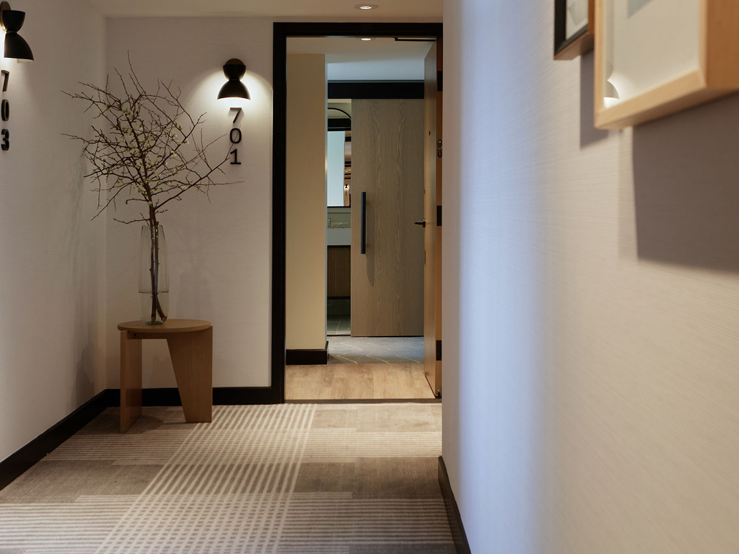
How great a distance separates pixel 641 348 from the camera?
2.71 ft

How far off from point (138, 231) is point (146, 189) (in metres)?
0.47

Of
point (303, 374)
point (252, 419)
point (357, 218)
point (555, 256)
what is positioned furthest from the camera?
point (357, 218)

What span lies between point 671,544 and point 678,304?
219 millimetres

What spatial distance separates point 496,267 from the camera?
1.78 metres

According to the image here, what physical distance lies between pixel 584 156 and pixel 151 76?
4.04 metres

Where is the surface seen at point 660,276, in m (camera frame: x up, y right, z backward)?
(0.00, 0.28, -0.77)

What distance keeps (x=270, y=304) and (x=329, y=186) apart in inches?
188

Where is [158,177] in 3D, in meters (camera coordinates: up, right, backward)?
(0.55, -1.16, -4.45)

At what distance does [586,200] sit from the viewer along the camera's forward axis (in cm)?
103

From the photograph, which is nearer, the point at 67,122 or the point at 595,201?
the point at 595,201

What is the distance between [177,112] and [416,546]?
3009 mm

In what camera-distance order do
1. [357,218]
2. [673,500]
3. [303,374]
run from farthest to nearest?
[357,218]
[303,374]
[673,500]

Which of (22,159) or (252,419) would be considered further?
(252,419)

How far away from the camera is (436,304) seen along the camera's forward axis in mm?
5051

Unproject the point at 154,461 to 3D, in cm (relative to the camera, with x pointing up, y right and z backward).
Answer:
(-82, -96, -358)

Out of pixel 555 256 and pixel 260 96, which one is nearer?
pixel 555 256

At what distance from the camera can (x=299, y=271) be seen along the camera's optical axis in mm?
6167

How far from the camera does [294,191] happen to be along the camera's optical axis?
6.12 m

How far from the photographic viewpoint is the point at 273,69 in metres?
4.67

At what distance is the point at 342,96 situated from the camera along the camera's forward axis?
721 centimetres

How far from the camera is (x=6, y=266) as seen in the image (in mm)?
3228

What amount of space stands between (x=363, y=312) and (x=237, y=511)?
4.54 meters
